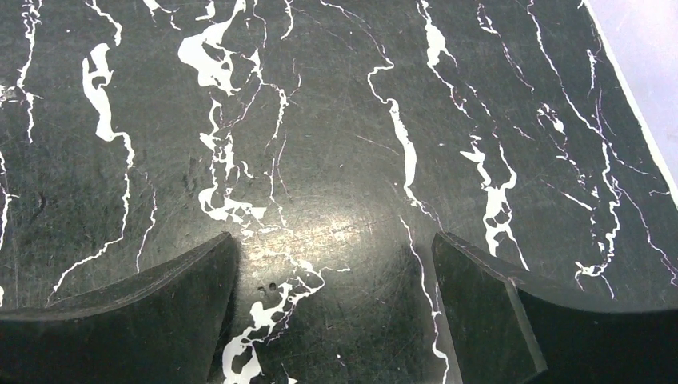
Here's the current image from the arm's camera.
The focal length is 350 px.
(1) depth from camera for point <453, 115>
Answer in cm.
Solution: 18.9 cm
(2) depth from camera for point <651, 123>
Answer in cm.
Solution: 21.6 cm
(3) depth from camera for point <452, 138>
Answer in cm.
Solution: 18.5 cm
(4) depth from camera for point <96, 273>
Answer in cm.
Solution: 14.7 cm
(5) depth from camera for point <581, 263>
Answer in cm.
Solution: 17.8 cm
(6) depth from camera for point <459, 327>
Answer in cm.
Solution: 11.8 cm
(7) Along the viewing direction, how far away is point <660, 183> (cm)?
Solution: 19.6 cm
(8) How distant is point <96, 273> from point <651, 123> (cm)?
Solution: 31.9 cm
